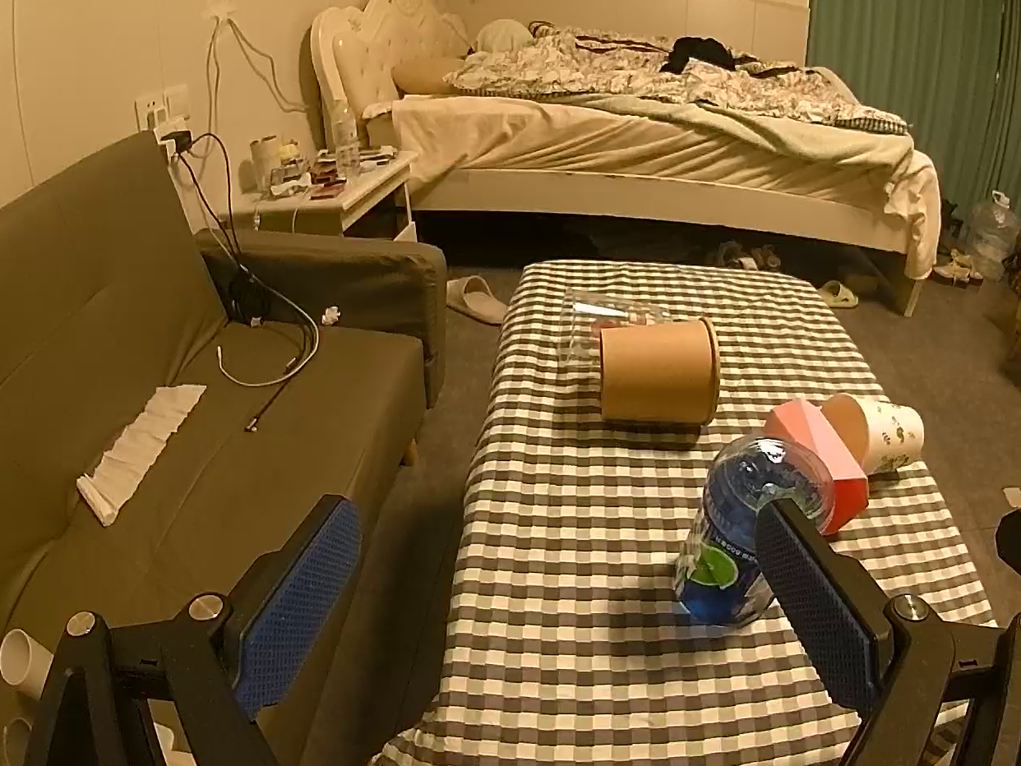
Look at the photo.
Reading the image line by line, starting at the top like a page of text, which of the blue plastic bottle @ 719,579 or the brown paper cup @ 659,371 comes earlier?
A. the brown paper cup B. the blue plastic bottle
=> A
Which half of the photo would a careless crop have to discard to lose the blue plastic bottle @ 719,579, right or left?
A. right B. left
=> A
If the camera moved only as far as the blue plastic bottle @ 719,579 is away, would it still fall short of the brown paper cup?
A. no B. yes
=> B
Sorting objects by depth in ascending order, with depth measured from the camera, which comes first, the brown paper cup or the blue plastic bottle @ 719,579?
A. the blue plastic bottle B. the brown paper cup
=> A
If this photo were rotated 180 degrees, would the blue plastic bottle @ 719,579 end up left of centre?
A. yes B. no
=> A
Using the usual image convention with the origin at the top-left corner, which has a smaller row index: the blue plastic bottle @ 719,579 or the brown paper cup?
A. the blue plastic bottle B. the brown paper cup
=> B
